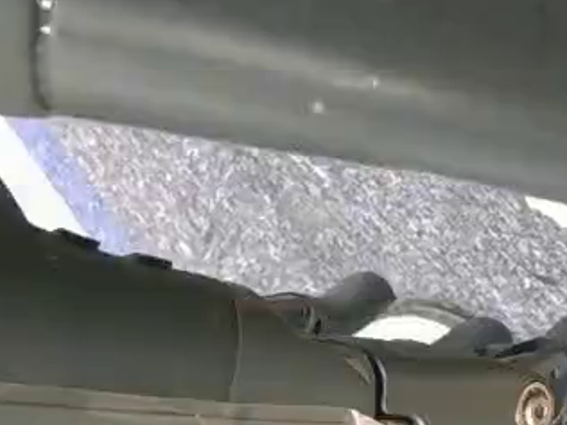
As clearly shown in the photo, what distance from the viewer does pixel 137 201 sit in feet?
4.214

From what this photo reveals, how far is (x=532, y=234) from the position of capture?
777 millimetres

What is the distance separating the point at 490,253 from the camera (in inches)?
32.43

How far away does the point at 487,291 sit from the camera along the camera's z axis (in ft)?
2.759

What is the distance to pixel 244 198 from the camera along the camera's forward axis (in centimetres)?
109.2

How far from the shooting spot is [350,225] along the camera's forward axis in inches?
37.96

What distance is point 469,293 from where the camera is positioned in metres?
0.861
